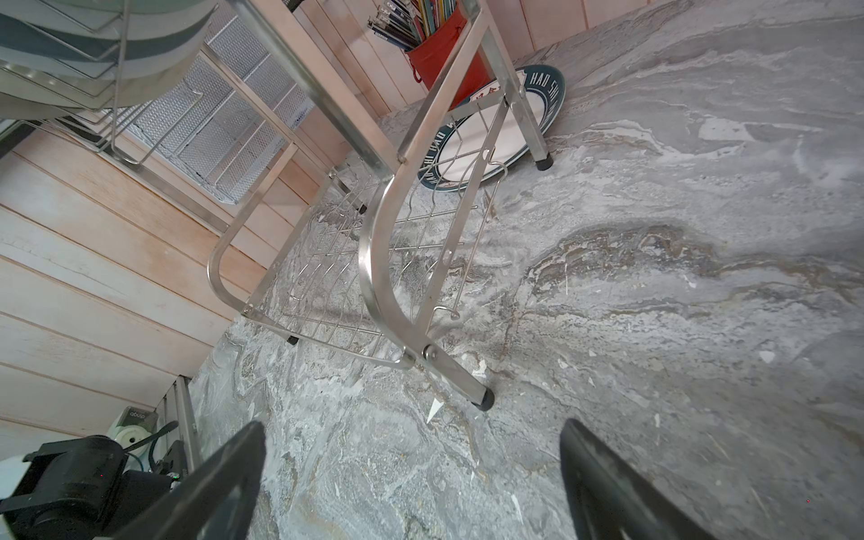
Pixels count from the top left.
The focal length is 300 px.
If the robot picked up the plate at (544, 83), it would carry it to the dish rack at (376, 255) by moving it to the left in the frame.
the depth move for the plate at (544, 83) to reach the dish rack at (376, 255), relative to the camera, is closer
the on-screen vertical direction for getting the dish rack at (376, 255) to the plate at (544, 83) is up
